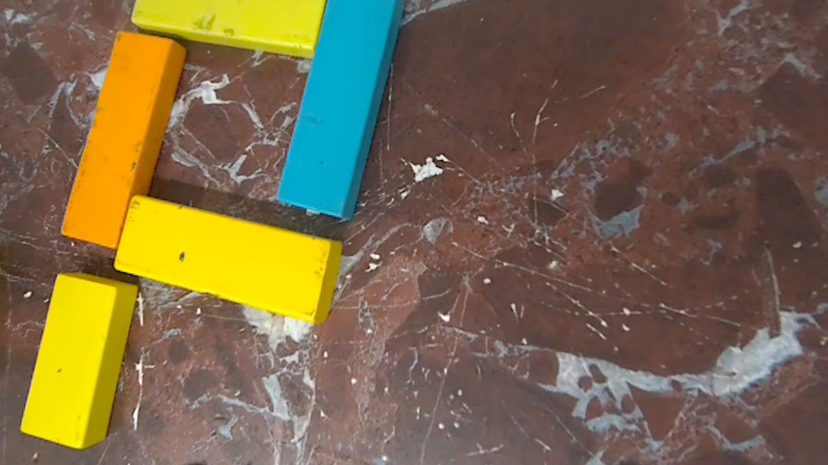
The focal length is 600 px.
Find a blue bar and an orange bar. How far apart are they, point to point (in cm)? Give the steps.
Blue bar: at (361, 16), depth ≈ 24.6 cm
Orange bar: at (125, 137), depth ≈ 25.9 cm
Offset across the image ≈ 11.3 cm
Depth offset = 25.9 − 24.6 = 1.3 cm
Distance = √(offset across the image² + depth offset²) = √(11.3² + 1.3²) = 11.4 cm
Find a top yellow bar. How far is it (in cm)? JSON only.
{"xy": [237, 8], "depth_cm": 25.8}
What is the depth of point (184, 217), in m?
0.246
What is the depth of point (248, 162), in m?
0.261
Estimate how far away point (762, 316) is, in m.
0.211
